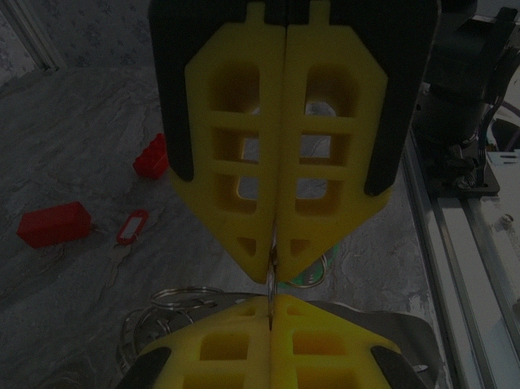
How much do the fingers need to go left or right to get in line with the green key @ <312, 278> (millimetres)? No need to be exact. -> right by 40 millimetres
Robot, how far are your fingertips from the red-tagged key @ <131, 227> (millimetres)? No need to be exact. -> 294 millimetres
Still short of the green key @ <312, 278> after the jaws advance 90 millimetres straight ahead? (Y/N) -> Y
